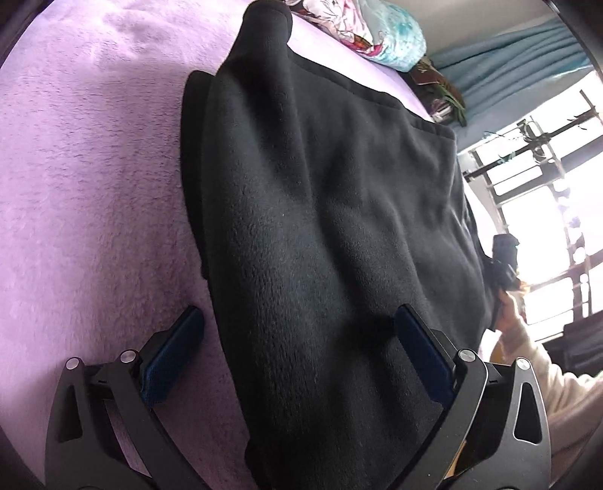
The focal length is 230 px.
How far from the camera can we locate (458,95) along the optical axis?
83.1cm

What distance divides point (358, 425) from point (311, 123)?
181mm

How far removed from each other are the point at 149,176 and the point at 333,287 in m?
0.107

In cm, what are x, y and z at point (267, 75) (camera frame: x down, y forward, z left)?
(-9.8, 10.5, 1.8)

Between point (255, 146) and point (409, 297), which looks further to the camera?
point (409, 297)

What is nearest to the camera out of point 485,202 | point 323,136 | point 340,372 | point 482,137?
point 340,372

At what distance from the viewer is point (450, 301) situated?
18.6 centimetres

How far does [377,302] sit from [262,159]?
0.315ft

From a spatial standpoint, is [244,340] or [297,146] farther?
[297,146]

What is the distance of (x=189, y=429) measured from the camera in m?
0.068

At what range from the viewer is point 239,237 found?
0.087 meters

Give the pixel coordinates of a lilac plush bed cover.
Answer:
[86, 181]

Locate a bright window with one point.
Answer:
(546,211)

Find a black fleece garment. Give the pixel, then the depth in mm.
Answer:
(320,226), 128 mm

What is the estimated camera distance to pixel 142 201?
8.9 cm

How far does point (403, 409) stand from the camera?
10.4 cm

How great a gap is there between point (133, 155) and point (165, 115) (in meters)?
0.036

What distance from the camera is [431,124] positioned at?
23.2 cm

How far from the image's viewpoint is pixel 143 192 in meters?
0.090

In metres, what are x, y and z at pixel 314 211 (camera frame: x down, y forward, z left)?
(-0.021, 0.129, -0.008)
